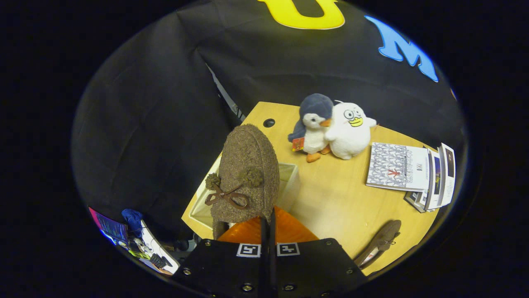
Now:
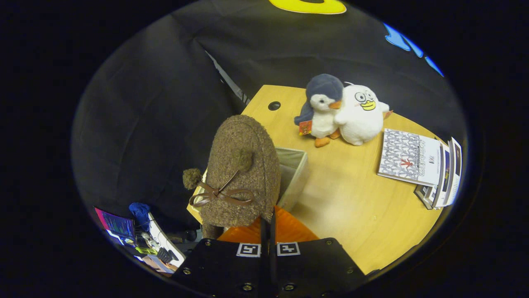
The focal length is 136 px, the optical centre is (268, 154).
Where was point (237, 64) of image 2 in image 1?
[235, 80]
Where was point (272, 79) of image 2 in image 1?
[267, 96]
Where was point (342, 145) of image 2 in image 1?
[332, 159]
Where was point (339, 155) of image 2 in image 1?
[329, 168]
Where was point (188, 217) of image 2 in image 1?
[181, 226]
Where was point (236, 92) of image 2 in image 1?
[232, 107]
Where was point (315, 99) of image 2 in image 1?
[307, 118]
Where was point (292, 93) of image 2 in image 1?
[286, 111]
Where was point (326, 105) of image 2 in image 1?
[317, 123]
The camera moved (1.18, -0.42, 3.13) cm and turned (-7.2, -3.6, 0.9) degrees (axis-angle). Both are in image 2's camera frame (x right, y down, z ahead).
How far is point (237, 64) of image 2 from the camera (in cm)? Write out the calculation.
In image 1: (235, 80)
Lens distortion: too large to triangulate
Depth ≈ 60.3 cm
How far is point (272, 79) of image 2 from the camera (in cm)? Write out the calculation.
In image 1: (267, 96)
Lens distortion: too large to triangulate
Depth ≈ 63.5 cm
